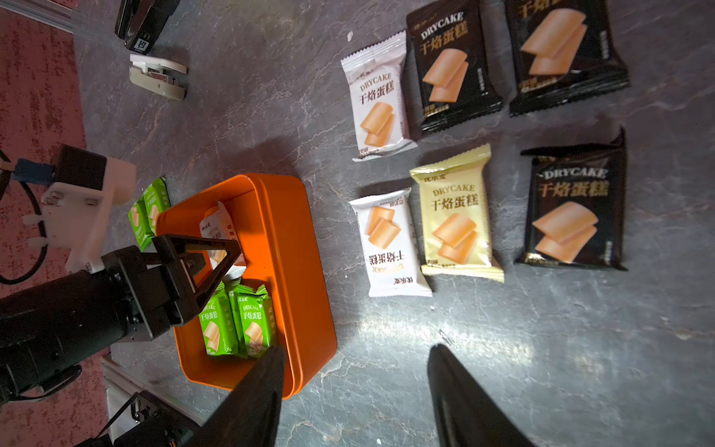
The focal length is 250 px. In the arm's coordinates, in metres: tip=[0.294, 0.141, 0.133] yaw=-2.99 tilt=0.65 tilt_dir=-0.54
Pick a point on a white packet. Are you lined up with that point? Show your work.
White packet: pixel (396, 276)
Going straight down, the gripper lands at: (433, 277)
Offset right in the image ≈ -0.026 m
Offset up in the image ≈ 0.000 m
Image right, in the arm's axes = (cos(yaw), sin(yaw)) = (cos(-2.99), sin(-2.99)) = (-0.989, -0.151)
Image up, in the arm's axes = (-sin(yaw), cos(yaw)) = (0.151, -0.989)
Move = offset right · image right + offset up · image up = -0.026 · (-0.989, -0.151) + 0.000 · (0.151, -0.989) = (0.026, 0.004) m
Goal = tip + move = (0.294, 0.141) + (0.026, 0.004) = (0.320, 0.145) m
Length of the move = √(0.026² + 0.004²) = 0.026 m
Lined up (within 0.02 m)? 0.026 ≥ 0.02, so no
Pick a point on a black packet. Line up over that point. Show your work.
Black packet: pixel (445, 24)
Going straight down, the gripper lands at: (433, 277)
Offset right in the image ≈ 0.009 m
Offset up in the image ≈ 0.170 m
Image right, in the arm's axes = (cos(yaw), sin(yaw)) = (cos(-2.99), sin(-2.99)) = (-0.989, -0.151)
Image up, in the arm's axes = (-sin(yaw), cos(yaw)) = (0.151, -0.989)
Move = offset right · image right + offset up · image up = 0.009 · (-0.989, -0.151) + 0.170 · (0.151, -0.989) = (0.017, -0.169) m
Goal = tip + move = (0.294, 0.141) + (0.017, -0.169) = (0.311, -0.028) m
Length of the move = √(0.017² + (-0.169)²) = 0.170 m
Already lined up (within 0.02 m)? 0.170 ≥ 0.02, so no
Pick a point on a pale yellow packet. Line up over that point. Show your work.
Pale yellow packet: pixel (450, 180)
Going straight down, the gripper lands at: (433, 277)
Offset right in the image ≈ 0.014 m
Offset up in the image ≈ 0.071 m
Image right, in the arm's axes = (cos(yaw), sin(yaw)) = (cos(-2.99), sin(-2.99)) = (-0.989, -0.151)
Image up, in the arm's axes = (-sin(yaw), cos(yaw)) = (0.151, -0.989)
Move = offset right · image right + offset up · image up = 0.014 · (-0.989, -0.151) + 0.071 · (0.151, -0.989) = (-0.003, -0.072) m
Goal = tip + move = (0.294, 0.141) + (-0.003, -0.072) = (0.291, 0.069) m
Length of the move = √((-0.003)² + (-0.072)²) = 0.072 m
Already lined up (within 0.02 m)? 0.072 ≥ 0.02, so no
